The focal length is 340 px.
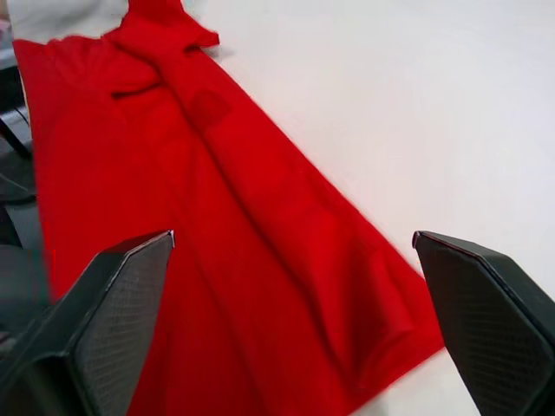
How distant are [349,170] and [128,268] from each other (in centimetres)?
14.9

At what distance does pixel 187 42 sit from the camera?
0.32 meters

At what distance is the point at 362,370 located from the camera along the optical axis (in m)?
0.12

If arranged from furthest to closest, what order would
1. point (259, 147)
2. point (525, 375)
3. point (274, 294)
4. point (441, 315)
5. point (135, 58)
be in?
1. point (135, 58)
2. point (259, 147)
3. point (274, 294)
4. point (441, 315)
5. point (525, 375)

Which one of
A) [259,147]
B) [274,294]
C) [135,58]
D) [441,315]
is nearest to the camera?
[441,315]

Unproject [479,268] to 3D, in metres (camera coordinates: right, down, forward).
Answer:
(0.042, 0.013, 0.070)

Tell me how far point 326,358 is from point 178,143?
0.18 m

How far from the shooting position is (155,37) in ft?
1.09

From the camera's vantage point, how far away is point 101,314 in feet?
0.20

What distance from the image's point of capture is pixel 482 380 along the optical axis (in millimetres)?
70

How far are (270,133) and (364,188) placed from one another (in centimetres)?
8.1

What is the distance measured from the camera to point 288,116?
242 mm

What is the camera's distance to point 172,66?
300 mm

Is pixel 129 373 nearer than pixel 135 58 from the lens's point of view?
Yes

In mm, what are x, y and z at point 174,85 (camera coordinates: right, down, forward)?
(-88, -102, 288)

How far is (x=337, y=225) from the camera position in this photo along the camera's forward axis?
17.3 centimetres

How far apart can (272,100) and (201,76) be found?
0.07 metres

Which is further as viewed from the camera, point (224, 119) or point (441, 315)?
point (224, 119)

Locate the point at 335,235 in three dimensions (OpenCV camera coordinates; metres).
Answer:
(0.029, 0.015, 0.169)

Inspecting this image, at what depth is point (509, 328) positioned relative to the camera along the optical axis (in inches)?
2.44

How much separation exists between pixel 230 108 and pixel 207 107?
0.02 metres

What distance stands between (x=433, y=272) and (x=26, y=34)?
54.3 cm

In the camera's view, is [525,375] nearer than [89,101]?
Yes
